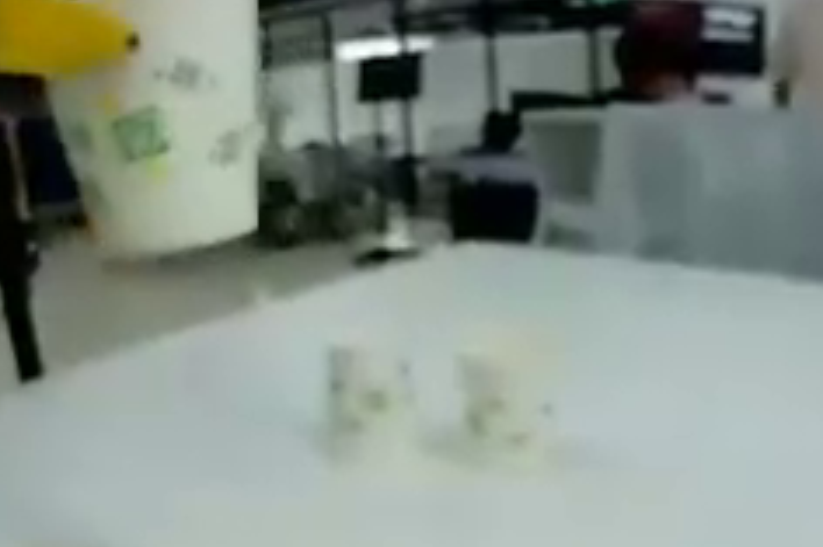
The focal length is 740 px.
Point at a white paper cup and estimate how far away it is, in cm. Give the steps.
Location: (367, 381)
Edge pixels: (371, 346), (371, 451)
Apparent size = 451 − 346 = 105 px
Real size ≈ 7.2 cm
Distance = focal length × real size / apparent size = 740 × 7.2 / 105 = 50.7 cm
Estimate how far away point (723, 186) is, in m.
1.043
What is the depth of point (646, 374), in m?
0.635
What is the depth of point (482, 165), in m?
4.495
